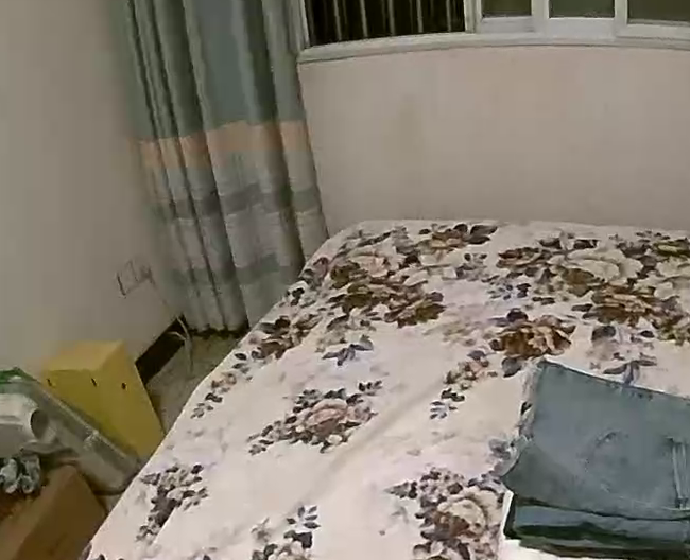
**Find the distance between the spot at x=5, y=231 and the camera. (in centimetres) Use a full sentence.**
The z-distance from the camera to the spot at x=5, y=231 is 174.3 centimetres.

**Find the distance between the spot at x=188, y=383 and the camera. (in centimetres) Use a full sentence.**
The z-distance from the camera to the spot at x=188, y=383 is 234.0 centimetres.

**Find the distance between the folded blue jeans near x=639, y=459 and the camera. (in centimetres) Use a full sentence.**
The z-distance from the camera to the folded blue jeans near x=639, y=459 is 69.8 centimetres.

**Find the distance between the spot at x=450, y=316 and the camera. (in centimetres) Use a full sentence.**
The z-distance from the camera to the spot at x=450, y=316 is 139.8 centimetres.

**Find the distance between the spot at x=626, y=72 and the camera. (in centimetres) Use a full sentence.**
The z-distance from the camera to the spot at x=626, y=72 is 164.8 centimetres.

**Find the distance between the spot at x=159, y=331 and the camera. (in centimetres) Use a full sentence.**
The z-distance from the camera to the spot at x=159, y=331 is 244.0 centimetres.

